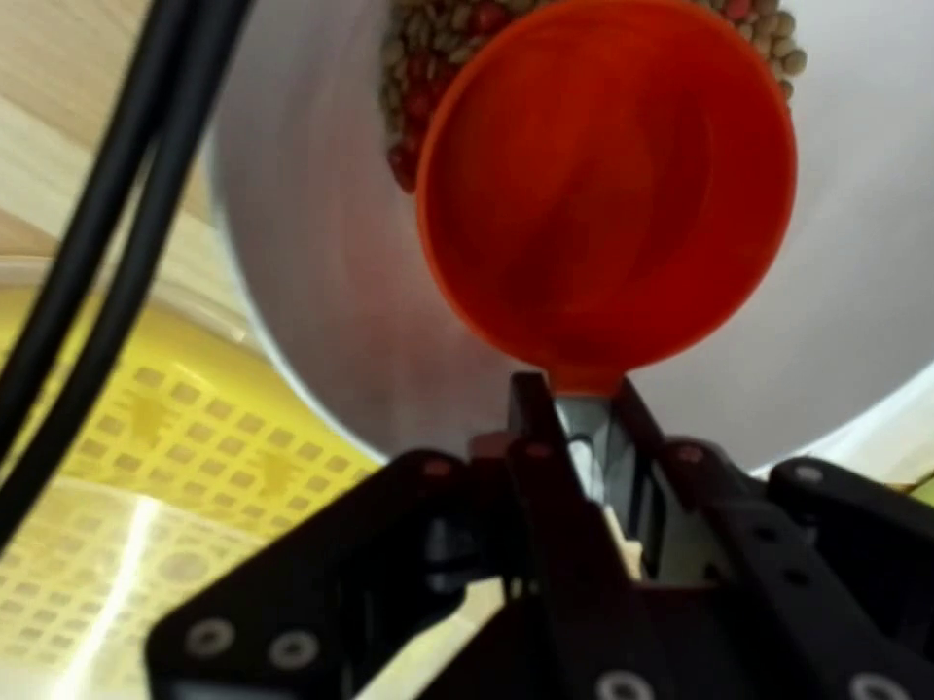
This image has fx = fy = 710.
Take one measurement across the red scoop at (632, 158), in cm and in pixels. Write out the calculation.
Real size: about 8.2 cm
Edges: (458, 313), (755, 49)
Size in pixels = sqrt((755 - 458)^2 + (313 - 49)^2) = 397 px
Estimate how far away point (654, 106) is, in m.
0.171
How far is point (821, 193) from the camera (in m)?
0.184
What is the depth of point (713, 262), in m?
0.172
